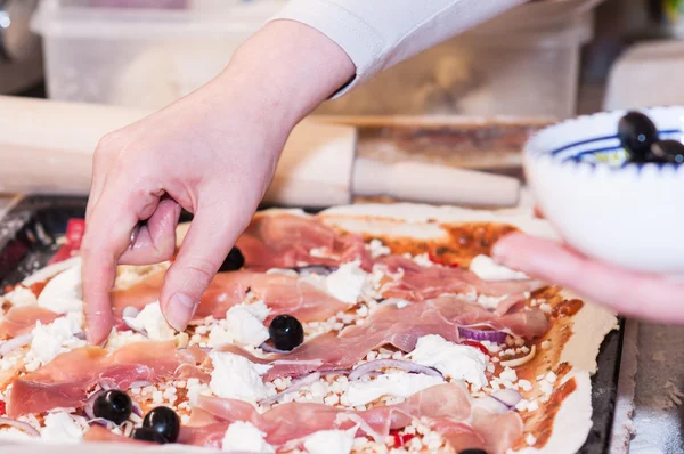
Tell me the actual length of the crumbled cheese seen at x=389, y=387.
5.2cm
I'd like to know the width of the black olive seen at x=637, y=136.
1.7cm
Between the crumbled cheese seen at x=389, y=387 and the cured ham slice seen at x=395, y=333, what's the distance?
5.8cm
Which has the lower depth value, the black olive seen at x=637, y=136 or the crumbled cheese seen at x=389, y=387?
the black olive
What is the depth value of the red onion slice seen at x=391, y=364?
70.4cm
